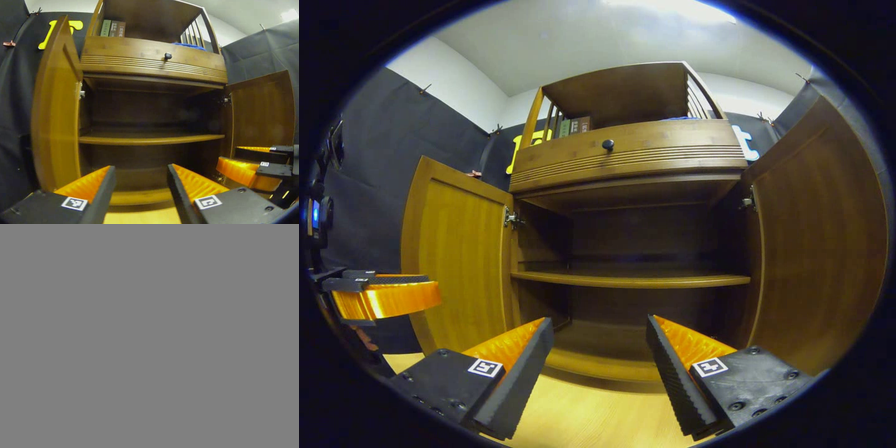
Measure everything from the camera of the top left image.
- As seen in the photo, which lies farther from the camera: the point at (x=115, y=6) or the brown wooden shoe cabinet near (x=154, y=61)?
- the point at (x=115, y=6)
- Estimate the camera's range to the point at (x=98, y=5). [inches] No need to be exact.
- about 17 in
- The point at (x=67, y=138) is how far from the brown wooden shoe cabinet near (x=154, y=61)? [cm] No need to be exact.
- about 37 cm
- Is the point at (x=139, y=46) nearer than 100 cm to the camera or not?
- yes
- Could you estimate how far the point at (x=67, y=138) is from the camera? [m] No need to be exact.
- about 0.24 m
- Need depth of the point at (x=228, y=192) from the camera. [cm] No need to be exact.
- about 7 cm
